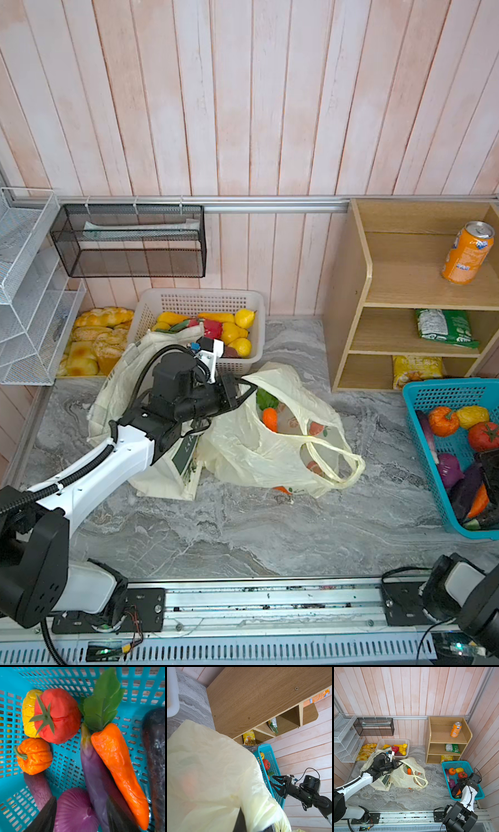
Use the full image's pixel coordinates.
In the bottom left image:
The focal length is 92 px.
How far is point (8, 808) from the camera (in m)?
0.178
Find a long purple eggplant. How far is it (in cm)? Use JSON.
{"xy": [92, 769], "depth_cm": 12.6}
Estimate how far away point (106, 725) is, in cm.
12.3
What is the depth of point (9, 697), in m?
0.170
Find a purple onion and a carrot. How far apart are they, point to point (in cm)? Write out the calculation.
Purple onion: at (75, 809), depth ≈ 12.8 cm
Carrot: at (116, 758), depth ≈ 11.0 cm
Difference across the image ≈ 8.5 cm
Depth difference = 12.8 - 11.0 = 1.8 cm
Total distance = sqrt(difference across the image^2 + depth difference^2) = sqrt(8.5^2 + 1.8^2) = 8.7 cm
